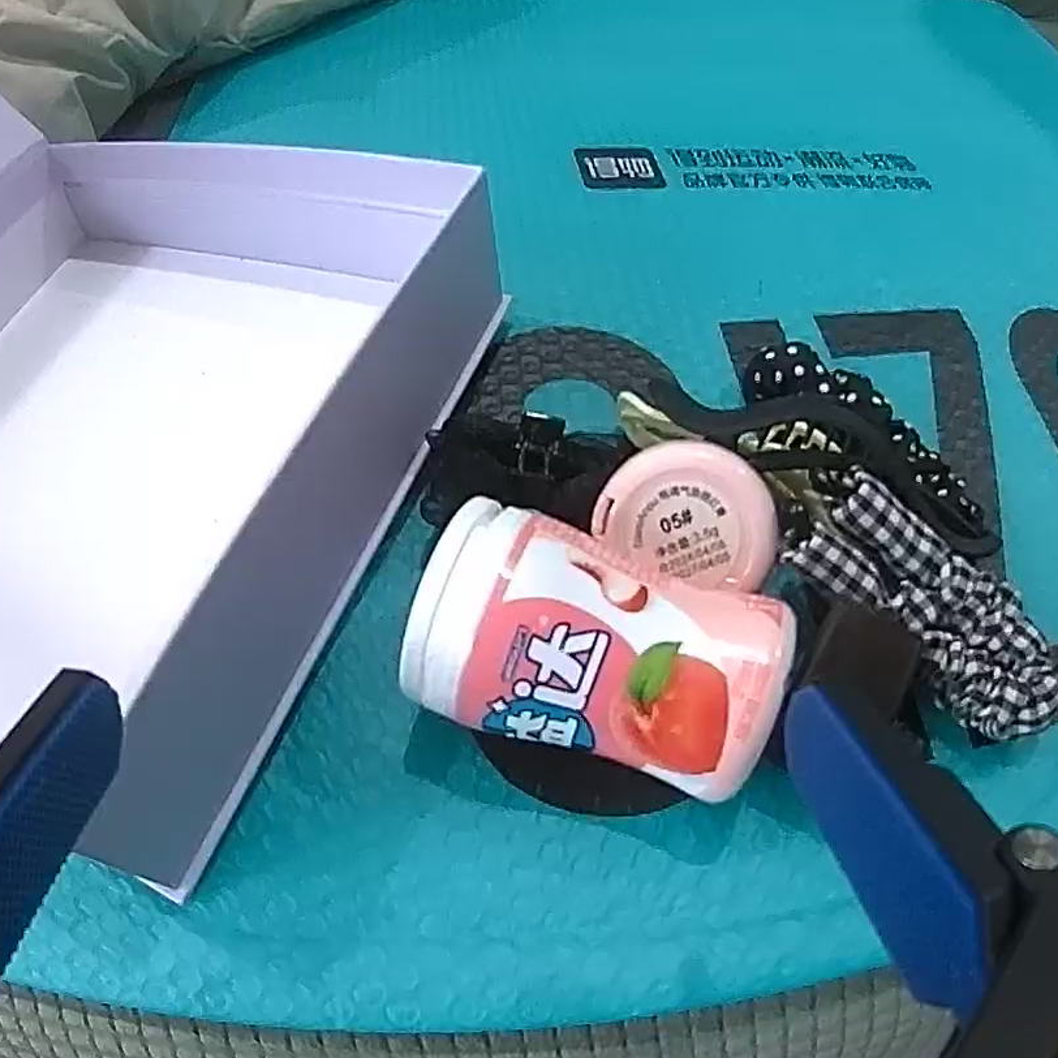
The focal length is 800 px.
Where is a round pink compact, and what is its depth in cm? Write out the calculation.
Position in the image: (691, 520)
Opposite edges: (607, 484), (779, 542)
Apparent span = √((779 − 607)² + (542 − 484)²) = 182 px
Real span ≈ 4.8 cm
Depth = focal length × real span / apparent span = 800 × 4.8 / 182 = 21.1 cm
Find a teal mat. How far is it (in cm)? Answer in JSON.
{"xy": [743, 123], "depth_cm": 38.4}
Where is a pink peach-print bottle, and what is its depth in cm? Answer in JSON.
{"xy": [593, 663], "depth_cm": 16.2}
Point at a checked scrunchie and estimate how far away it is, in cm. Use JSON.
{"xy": [938, 605], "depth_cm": 18.0}
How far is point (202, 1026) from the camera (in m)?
0.16
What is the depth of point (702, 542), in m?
0.20
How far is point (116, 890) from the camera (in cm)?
17.2
